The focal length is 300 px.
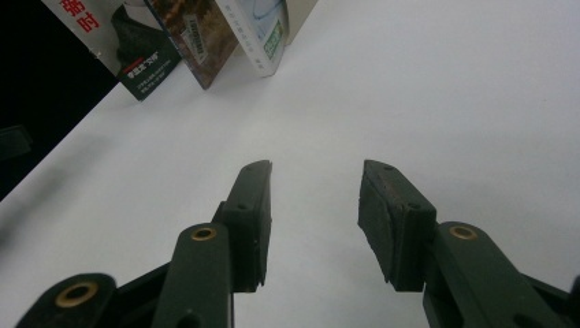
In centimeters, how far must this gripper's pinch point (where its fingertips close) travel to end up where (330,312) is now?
6.5

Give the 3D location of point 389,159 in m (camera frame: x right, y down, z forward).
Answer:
(0.056, -0.003, 0.169)

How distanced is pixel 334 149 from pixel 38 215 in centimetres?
33.8

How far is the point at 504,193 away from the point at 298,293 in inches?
4.12

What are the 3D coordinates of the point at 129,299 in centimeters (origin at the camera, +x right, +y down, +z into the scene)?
(-3.3, 2.8, 6.1)

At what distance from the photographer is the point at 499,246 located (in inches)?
4.76

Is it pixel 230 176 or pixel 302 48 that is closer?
pixel 230 176

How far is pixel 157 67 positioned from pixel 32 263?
0.851 ft

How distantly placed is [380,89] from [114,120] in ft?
1.157

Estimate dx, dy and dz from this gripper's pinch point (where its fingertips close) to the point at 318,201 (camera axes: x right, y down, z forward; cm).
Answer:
(0.8, 1.5, 6.0)

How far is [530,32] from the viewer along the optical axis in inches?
7.02

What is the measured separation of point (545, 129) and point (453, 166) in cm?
4.4

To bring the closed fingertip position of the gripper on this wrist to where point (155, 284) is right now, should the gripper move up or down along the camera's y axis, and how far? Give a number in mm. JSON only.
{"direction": "down", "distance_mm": 20}

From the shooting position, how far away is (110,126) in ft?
1.274

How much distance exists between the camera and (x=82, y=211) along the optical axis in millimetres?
286

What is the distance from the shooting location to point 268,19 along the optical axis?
10.60 inches

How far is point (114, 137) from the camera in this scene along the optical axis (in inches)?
14.25

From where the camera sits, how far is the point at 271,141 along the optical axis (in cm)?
22.3

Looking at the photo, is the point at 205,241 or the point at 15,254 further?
the point at 15,254

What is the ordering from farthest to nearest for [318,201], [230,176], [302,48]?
[302,48]
[230,176]
[318,201]

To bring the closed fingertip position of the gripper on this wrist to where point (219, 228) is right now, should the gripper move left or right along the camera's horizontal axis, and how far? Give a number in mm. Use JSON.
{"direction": "left", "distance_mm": 26}

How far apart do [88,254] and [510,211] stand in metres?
0.287

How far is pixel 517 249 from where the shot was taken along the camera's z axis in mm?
117

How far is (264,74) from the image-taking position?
28.0 cm

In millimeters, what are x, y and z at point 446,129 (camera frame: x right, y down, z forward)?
(87, -20, 164)

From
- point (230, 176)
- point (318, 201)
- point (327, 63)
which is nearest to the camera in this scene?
point (318, 201)
